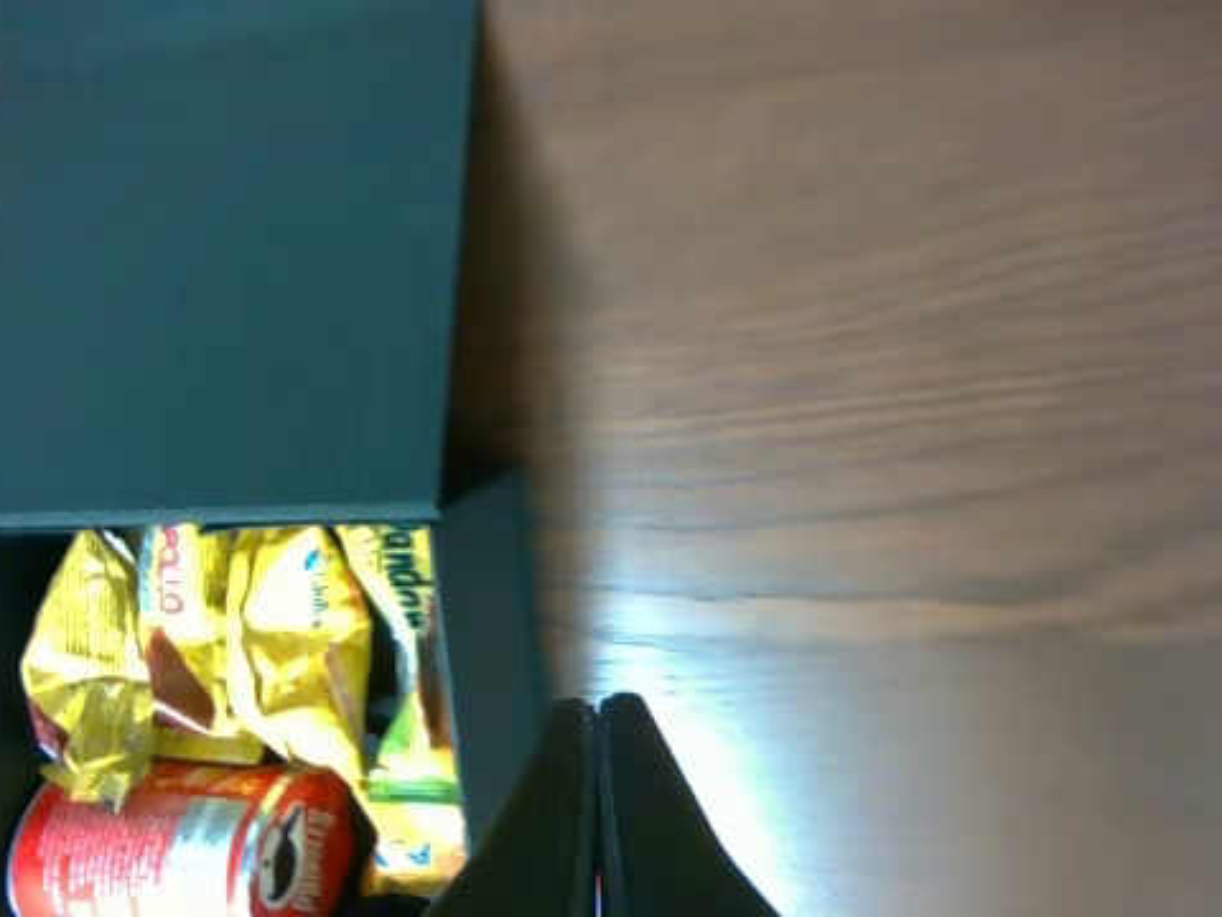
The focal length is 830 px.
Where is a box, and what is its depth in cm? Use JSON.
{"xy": [189, 355], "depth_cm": 25.9}
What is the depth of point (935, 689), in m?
0.288
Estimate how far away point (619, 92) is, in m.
0.274
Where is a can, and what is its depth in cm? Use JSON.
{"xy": [232, 841], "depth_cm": 28.5}
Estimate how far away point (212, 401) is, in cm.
25.2
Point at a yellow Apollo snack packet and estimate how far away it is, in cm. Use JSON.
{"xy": [87, 683], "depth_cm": 30.7}
